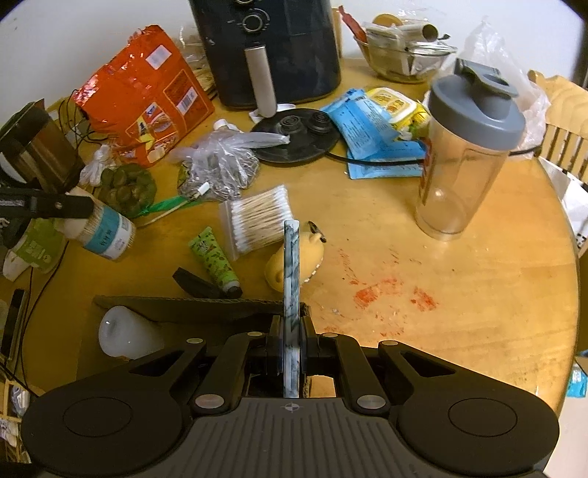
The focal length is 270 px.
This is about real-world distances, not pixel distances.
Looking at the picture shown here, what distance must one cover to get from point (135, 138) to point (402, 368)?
1.686 feet

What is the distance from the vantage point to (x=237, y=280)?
29.7 centimetres

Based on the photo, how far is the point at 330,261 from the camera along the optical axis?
30.9cm

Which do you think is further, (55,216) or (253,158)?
(253,158)

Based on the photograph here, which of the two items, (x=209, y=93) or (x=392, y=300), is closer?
(x=392, y=300)

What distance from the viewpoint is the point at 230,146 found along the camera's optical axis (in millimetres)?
368

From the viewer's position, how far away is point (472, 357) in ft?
0.740

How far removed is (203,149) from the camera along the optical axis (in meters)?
0.370

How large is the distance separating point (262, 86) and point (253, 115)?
94mm

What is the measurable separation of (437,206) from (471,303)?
0.372ft

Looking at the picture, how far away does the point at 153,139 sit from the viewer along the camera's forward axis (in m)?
0.432

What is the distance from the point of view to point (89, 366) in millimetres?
216

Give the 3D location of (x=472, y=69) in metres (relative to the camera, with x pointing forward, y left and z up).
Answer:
(0.141, -0.141, 0.146)

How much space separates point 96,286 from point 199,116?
1.244 ft

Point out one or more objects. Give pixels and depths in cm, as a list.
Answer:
- black air fryer (271, 48): 37.0 cm
- cotton-stick tub (104, 229): 20.0 cm
- yellow toy (310, 254): 26.2 cm
- green tube (215, 257): 31.2 cm
- cardboard box (190, 307): 23.7 cm

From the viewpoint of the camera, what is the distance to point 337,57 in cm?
43.0

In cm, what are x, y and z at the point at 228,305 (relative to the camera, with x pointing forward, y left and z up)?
(22.4, 5.2, -4.1)

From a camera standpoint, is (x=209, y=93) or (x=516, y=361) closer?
(x=516, y=361)
